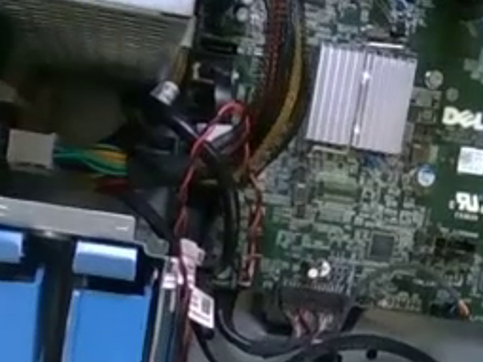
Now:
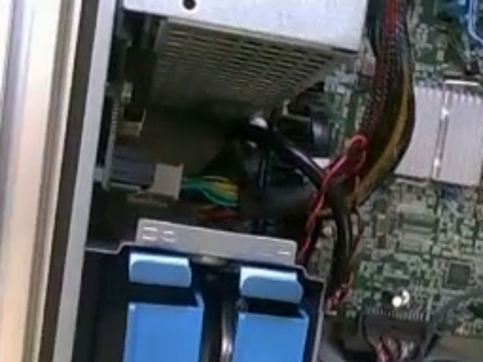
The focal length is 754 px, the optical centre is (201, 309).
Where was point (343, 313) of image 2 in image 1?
[260, 284]
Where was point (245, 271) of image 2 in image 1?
[81, 247]
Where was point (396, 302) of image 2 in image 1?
[313, 273]
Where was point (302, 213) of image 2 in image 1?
[195, 182]
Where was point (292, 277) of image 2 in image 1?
[131, 253]
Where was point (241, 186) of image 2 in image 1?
[130, 155]
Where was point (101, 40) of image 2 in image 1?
out of view
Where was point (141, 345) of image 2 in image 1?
out of view
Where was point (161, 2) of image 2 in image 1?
out of view
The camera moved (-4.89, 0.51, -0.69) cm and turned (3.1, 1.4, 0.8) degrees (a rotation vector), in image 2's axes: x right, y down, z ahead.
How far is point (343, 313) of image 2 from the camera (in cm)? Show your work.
Same point in image 1: (260, 284)
Lens distortion: small
With the camera's turn undone = (260, 284) rotated by (-3.1, -1.4, -0.8) degrees = (241, 324)
Disparity in x = 241 - 343 = -102 px
Pixels from centre = 241 - 201 = 40 px
Depth = (focal length · move right - pixels from centre · move ahead) / disparity = (754 · (-4.89) - 40 · (-0.69)) / (-102) = (-3687.06 - (-27.6)) / (-102) = -3659.46 / (-102) = 35.9 cm
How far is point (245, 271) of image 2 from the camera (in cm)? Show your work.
Same point in image 1: (81, 247)
Lens distortion: small
With the camera's turn undone = (81, 247) rotated by (-3.1, -1.4, -0.8) degrees = (62, 290)
Disparity in x = 62 - 245 = -183 px
Pixels from centre = 62 - 201 = -139 px
Depth = (focal length · move right - pixels from centre · move ahead) / disparity = (754 · (-4.89) - (-139) · (-0.69)) / (-183) = (-3687.06 - 95.91) / (-183) = -3782.97 / (-183) = 20.7 cm
